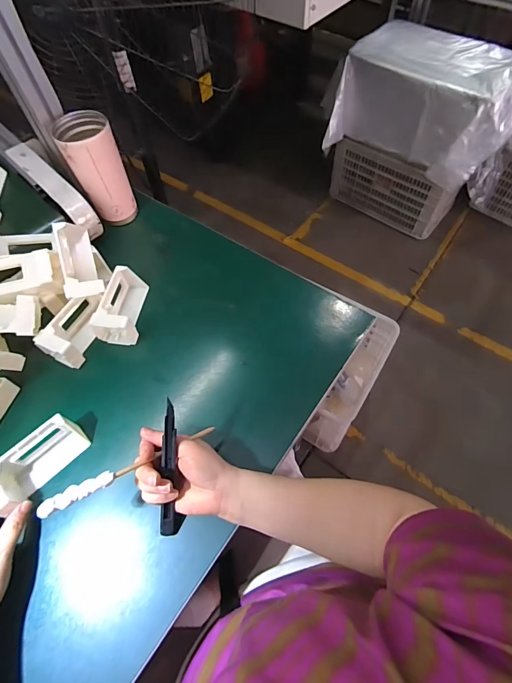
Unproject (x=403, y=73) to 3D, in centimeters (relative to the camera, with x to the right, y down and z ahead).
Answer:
(48.9, -88.8, 116.8)

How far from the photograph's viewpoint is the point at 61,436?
47.4 cm

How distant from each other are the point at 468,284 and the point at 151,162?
52.10 inches

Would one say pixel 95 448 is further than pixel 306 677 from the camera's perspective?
Yes

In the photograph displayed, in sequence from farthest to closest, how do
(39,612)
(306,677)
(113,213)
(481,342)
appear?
(481,342) > (113,213) > (39,612) > (306,677)

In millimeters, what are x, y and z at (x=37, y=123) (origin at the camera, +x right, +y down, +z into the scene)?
(-330, -330, 553)

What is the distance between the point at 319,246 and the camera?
1630 millimetres

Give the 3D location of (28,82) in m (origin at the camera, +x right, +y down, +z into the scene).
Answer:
(-0.319, -0.365, 0.513)

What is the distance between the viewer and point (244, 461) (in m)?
0.453

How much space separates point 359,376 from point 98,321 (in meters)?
0.889

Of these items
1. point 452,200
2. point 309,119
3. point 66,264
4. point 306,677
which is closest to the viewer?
point 306,677

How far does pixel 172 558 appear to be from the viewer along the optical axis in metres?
0.409

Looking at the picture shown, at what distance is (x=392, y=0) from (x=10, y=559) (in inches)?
101.39

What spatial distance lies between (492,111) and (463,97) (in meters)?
0.100

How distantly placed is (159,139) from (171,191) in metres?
0.241

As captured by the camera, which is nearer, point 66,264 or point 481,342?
point 66,264

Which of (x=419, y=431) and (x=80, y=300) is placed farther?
(x=419, y=431)

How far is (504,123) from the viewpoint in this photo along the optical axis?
109.8 cm

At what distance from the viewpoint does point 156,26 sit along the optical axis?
1.251m

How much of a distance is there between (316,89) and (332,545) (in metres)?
2.285

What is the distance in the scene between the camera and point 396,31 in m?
1.269

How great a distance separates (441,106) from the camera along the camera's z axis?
1.157 metres

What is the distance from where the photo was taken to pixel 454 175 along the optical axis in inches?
48.40
